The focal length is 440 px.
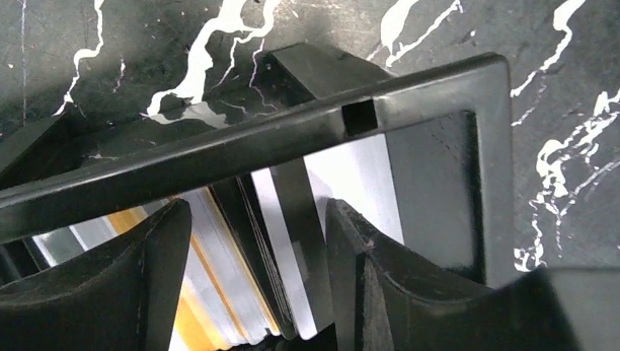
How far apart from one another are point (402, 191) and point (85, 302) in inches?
4.17

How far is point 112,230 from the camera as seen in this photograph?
142mm

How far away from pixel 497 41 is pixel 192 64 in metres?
0.120

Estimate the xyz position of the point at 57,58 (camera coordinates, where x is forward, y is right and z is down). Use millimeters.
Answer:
(143, -87, -40)

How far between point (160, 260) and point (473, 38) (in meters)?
0.144

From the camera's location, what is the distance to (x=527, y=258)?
229mm

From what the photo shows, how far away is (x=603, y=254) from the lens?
0.240 meters

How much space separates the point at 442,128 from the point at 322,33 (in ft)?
0.228

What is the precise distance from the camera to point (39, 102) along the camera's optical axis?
0.147 metres

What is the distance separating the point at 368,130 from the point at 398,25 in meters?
0.090

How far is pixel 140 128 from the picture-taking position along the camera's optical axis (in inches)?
5.78

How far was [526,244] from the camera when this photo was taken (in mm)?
225

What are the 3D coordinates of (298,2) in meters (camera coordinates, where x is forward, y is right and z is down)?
(0.154, -0.004, -0.062)

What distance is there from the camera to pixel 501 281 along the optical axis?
0.122 meters

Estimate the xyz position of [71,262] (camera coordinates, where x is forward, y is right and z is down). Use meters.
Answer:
(0.089, -0.050, 0.018)

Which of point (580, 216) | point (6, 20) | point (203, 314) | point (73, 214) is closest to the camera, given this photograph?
point (73, 214)

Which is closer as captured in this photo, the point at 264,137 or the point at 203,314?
the point at 264,137

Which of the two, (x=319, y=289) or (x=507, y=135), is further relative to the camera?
(x=319, y=289)

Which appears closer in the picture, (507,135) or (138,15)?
(507,135)

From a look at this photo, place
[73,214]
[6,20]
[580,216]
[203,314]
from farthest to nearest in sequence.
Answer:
1. [580,216]
2. [203,314]
3. [6,20]
4. [73,214]

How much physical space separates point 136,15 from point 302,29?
0.059m

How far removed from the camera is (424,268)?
87 mm

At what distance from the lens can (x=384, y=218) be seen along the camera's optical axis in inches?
6.21
